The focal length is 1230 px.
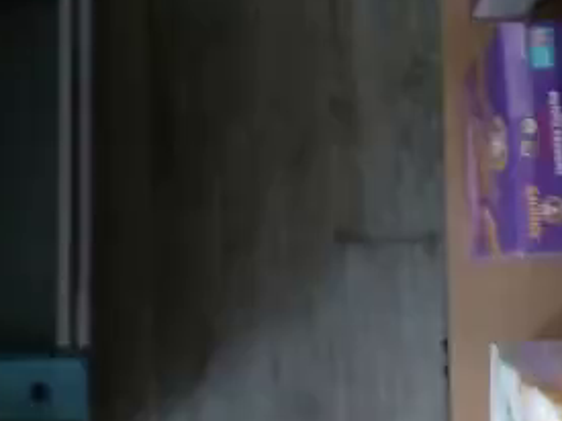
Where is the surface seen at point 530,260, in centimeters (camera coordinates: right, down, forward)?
(18.5, 3.8, 90.4)

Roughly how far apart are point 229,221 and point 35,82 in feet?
1.098

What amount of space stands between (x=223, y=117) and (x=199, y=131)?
22 millimetres

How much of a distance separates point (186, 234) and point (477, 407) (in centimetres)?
26.5

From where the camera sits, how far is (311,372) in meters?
0.973

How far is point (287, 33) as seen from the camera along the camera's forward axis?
3.271 ft

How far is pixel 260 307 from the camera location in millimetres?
979

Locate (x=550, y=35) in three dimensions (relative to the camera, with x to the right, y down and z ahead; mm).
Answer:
(159, -103, 714)

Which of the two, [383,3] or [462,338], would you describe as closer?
[462,338]

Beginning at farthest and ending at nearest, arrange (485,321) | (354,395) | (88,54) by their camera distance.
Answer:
1. (354,395)
2. (485,321)
3. (88,54)

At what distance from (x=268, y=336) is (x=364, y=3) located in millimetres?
279

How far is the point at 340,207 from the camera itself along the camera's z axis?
0.984 m

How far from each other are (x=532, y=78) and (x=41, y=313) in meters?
0.303

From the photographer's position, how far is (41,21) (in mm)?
674

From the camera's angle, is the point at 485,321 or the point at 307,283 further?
the point at 307,283

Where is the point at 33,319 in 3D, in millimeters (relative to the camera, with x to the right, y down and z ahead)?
(-126, 56, 660)

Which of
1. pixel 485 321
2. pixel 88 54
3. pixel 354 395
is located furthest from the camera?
pixel 354 395

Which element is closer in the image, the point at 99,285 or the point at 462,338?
the point at 462,338

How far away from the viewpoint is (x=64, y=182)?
67.4 cm

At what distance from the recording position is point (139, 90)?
3.268 feet

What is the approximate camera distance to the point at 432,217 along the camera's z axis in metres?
0.981

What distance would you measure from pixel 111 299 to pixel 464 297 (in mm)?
276

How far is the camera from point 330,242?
98.2 centimetres
